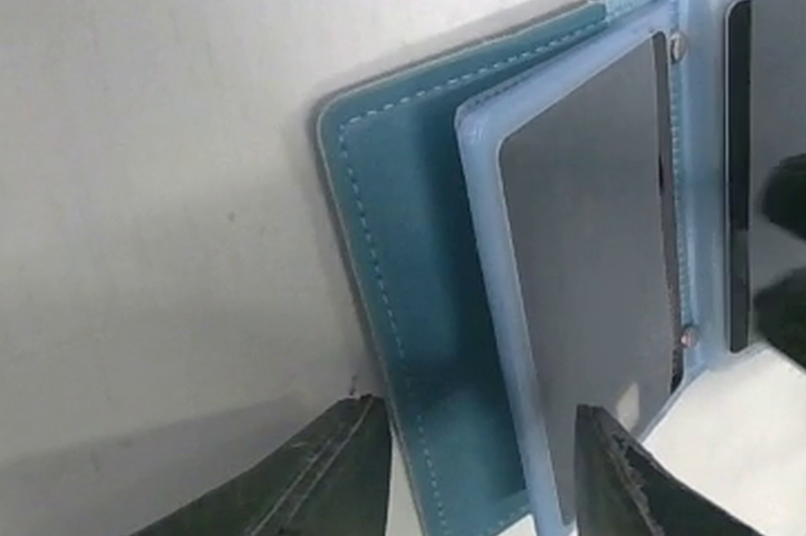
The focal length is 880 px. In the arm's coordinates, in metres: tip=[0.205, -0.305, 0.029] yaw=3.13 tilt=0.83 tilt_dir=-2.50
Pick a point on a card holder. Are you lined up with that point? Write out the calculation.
Card holder: pixel (388, 143)
Where the gripper would land, going straight down: (420, 378)
Gap right in the image ~ -0.006 m
Gap up in the image ~ 0.045 m
Image right, in the arm's axes = (cos(yaw), sin(yaw)) = (cos(3.13), sin(3.13)) = (-1.000, 0.012)
Image up, in the arm's axes = (-sin(yaw), cos(yaw)) = (-0.012, -1.000)
Move = gap right * image right + gap up * image up = -0.006 * (-1.000, 0.012) + 0.045 * (-0.012, -1.000) = (0.005, -0.045) m
New position = tip + move = (0.205, -0.305) + (0.005, -0.045) = (0.210, -0.350) m
Length of the move = sqrt(0.005**2 + (-0.045)**2) = 0.045 m
Lined up (within 0.02 m)? 0.045 >= 0.02, so no
